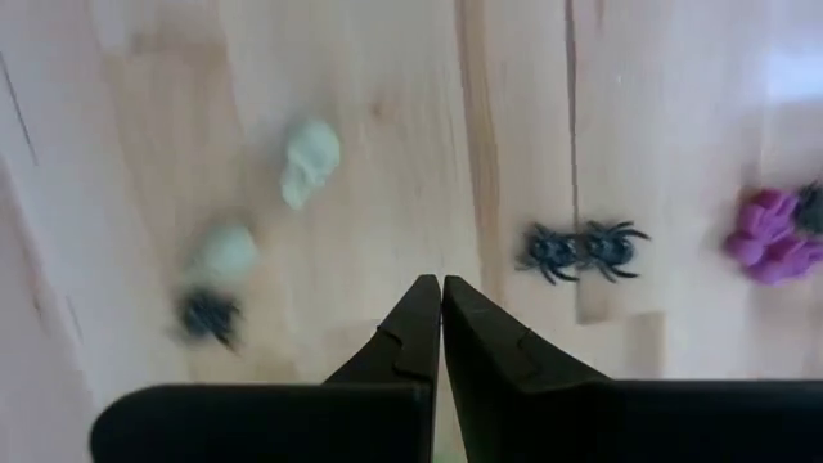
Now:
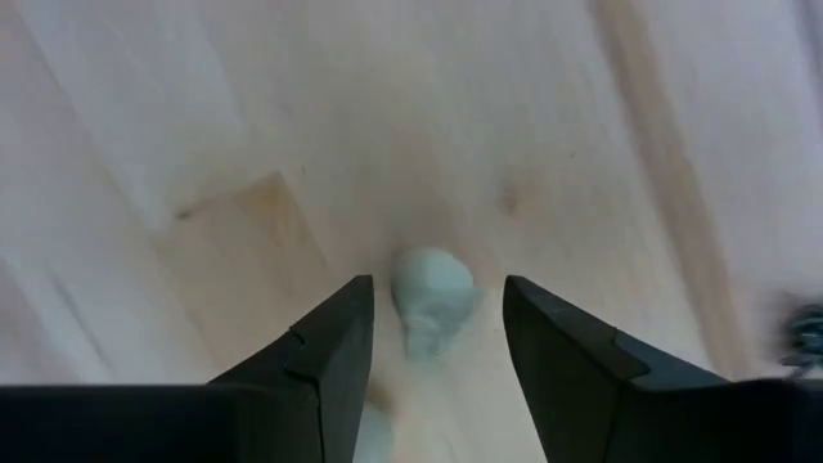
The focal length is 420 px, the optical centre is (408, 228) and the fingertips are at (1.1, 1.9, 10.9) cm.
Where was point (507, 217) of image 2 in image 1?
[374, 120]
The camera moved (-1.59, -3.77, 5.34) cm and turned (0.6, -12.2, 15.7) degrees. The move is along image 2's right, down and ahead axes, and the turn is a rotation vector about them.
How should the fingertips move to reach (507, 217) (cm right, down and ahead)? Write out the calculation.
Same point in image 1: (374, 120)
Lens distortion: small
Without the rotation = (374, 120) rotated by (-0.6, 12.2, -15.7) degrees = (435, 126)
Disparity in y = 126 - 217 = -91 px
Pixels from centre = 126 - 228 = -102 px
Depth = (focal length * move down - pixels from centre * move ahead) / disparity = (420 * (-3.77) - (-102) * 5.34) / (-91) = (-1583.4 - (-544.68)) / (-91) = -1038.72 / (-91) = 11.4 cm
Right of the camera = (x - centre x) * depth / focal length = (507 - 408) * 11.4 / 420 = 2.7 cm
Down from the camera = (y - centre y) * depth / focal length = (217 - 228) * 11.4 / 420 = -0.3 cm
Offset = (right, down, depth) - fingertips = (2.7, -0.3, 11.4) - (1.1, 1.9, 10.9) = (1.6, -2.2, 0.5) cm
Between the fingers? no
